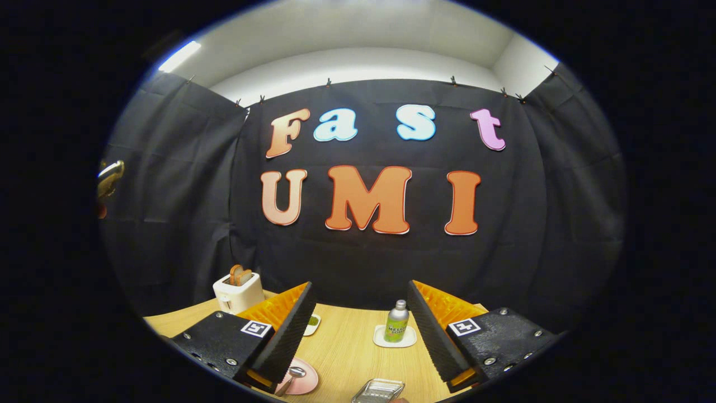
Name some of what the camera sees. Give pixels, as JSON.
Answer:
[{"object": "wire holder", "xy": [380, 389]}, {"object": "pink plate", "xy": [304, 380]}]

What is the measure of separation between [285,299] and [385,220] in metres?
0.646

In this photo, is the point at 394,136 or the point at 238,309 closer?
the point at 238,309

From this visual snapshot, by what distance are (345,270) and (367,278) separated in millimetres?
103

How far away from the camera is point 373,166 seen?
0.754m

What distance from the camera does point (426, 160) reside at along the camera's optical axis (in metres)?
0.712

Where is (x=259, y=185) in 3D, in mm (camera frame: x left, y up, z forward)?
(566, 148, 889)

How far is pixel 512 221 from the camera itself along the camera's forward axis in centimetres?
63.6

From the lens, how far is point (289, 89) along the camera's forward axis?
2.994 ft

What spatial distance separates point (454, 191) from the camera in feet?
2.268

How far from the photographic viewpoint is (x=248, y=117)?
0.946m

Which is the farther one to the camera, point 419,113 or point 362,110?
point 362,110

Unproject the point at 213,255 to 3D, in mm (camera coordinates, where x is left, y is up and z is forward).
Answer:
(877, -315, 786)

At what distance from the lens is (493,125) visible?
2.114 ft

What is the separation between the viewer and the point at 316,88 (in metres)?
0.867

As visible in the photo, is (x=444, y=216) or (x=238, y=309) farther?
(x=444, y=216)

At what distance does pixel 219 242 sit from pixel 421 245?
3.597ft

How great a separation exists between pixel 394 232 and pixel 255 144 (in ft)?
3.167
